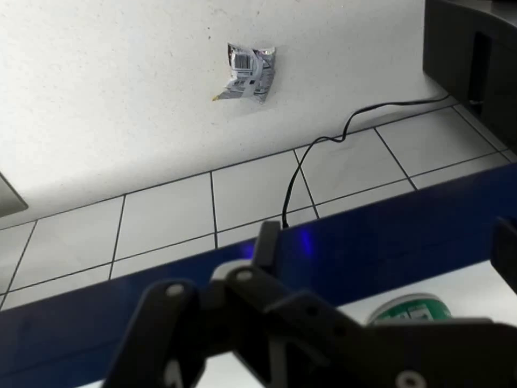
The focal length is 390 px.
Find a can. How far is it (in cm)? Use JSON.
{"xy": [415, 306], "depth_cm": 23.4}
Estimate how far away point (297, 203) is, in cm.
80.2
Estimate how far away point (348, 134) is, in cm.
94.7
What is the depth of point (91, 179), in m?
0.865
